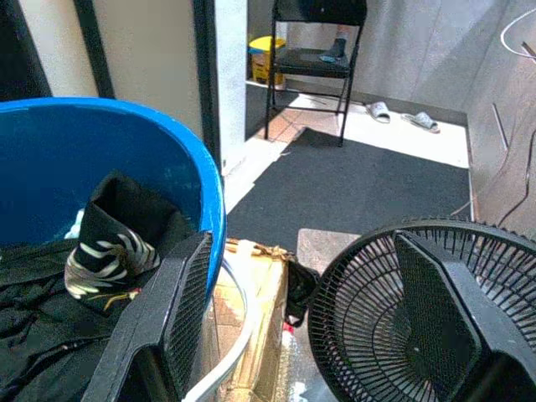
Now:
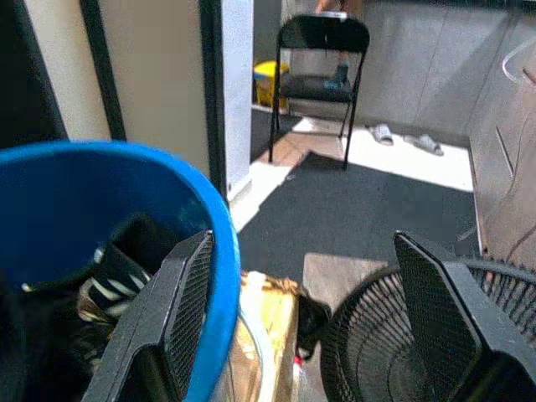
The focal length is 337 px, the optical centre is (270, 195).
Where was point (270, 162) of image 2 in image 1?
[266, 138]
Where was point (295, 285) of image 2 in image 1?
[284, 252]
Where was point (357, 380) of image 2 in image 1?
[343, 340]
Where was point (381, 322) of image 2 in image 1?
[367, 284]
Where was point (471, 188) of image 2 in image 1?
[466, 165]
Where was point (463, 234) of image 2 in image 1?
[457, 208]
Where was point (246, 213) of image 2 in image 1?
[241, 190]
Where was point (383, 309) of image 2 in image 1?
[369, 273]
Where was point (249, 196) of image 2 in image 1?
[244, 172]
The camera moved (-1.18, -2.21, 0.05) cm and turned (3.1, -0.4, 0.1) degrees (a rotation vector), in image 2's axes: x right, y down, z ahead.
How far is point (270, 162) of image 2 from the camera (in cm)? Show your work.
In image 1: (266, 138)
Lens distortion: small
With the camera's turn undone = (266, 138) rotated by (-3.1, 0.4, -0.1) degrees = (268, 157)
Disparity in y = 157 - 162 = -5 px, too small to triangulate
Depth by eye ≈ 154.9 cm
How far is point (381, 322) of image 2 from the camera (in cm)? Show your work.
In image 1: (367, 284)
Lens distortion: small
With the camera's turn undone = (367, 284) rotated by (-3.1, 0.4, -0.1) degrees = (371, 304)
Disparity in y = 304 - 322 = -18 px
Pixels from centre = 304 - 195 = 109 px
Depth = (focal length * move down - pixels from centre * move ahead) / disparity = (337 * (-2.21) - 109 * 0.05) / (-18) = (-744.77 - 5.45) / (-18) = -750.22 / (-18) = 41.7 cm
